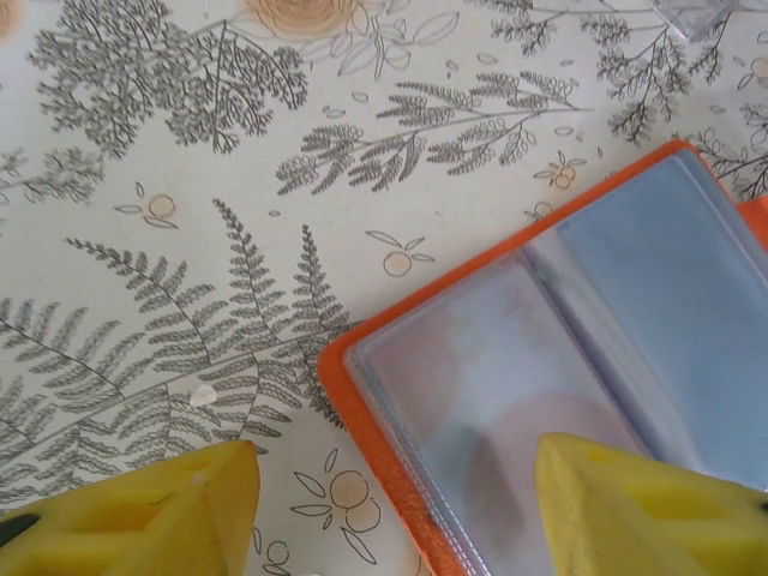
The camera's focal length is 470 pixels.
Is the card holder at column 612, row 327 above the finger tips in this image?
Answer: yep
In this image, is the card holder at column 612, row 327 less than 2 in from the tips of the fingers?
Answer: nope
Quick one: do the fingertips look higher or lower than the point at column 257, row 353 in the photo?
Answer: lower
